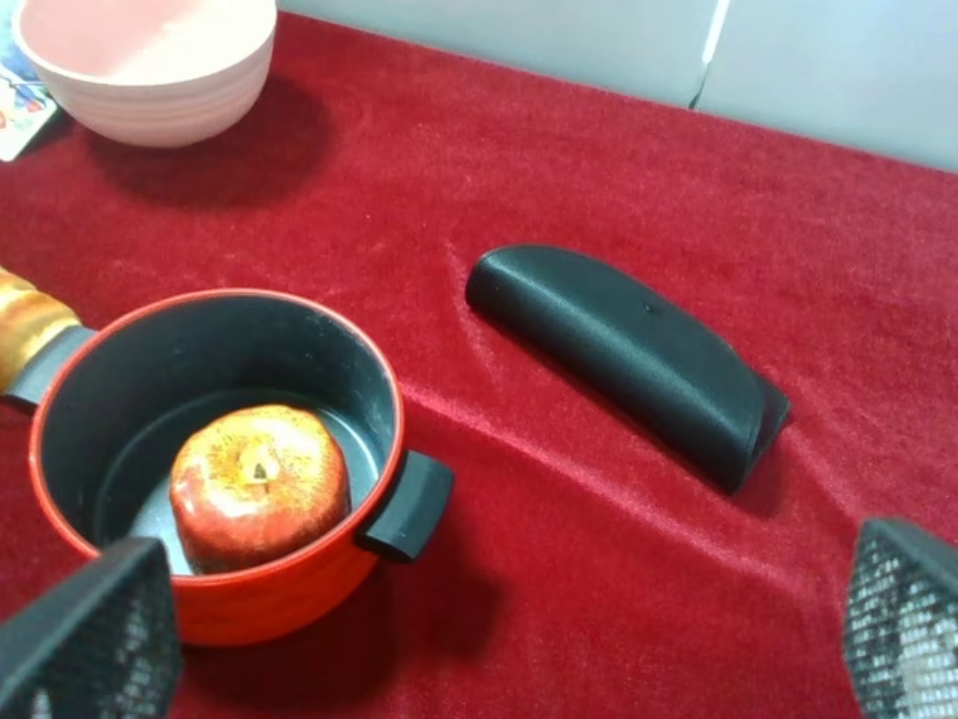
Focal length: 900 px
What's the approach-axis offset to the apple at pixel column 258, row 483 from the fingertips? Answer in cm.
20.6 centimetres.
Work out how far left or right the pot at pixel column 286, row 592 is from the claw. Answer in cm.
7.6 centimetres left.
In the direction the gripper is pointing, how far off is the pot at pixel column 286, row 592? Answer in cm.
18.8 centimetres.
Tell me the sideways distance I'd have to cover to line up with the apple at pixel column 258, row 483. Answer in cm.
8.8 centimetres left.
